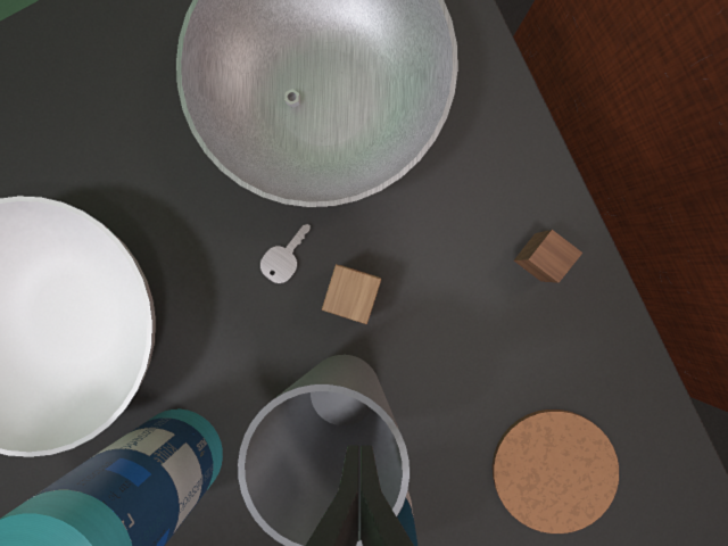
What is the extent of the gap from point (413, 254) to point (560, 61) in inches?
23.49

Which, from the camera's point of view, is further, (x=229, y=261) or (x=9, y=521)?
(x=229, y=261)

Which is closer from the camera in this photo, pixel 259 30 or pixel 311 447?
pixel 311 447

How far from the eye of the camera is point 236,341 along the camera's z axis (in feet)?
0.832

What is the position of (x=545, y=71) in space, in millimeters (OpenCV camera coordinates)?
(342, -380, 657)

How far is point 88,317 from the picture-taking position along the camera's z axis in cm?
25.3

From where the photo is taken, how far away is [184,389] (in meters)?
0.255

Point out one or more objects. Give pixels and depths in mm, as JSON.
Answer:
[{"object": "block", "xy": [547, 256], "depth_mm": 222}, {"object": "nut", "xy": [291, 93], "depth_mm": 243}, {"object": "cup", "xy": [314, 448], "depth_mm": 215}, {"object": "bowl", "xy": [341, 80], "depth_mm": 245}, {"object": "bottle", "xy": [124, 489], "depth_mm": 173}, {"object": "cube", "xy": [352, 294], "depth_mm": 220}]

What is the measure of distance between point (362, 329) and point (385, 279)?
0.039 metres

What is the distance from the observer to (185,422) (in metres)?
0.240

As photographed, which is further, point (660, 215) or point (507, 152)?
point (660, 215)

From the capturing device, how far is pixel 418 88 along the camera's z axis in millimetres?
231

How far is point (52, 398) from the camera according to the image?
0.807ft

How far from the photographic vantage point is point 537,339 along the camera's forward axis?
0.247 meters

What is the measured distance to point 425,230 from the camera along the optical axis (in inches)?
9.77

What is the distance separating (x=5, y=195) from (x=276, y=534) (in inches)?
11.95

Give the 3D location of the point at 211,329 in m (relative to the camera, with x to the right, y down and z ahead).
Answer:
(-0.111, 0.041, 0.254)

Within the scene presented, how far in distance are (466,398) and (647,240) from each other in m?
0.578
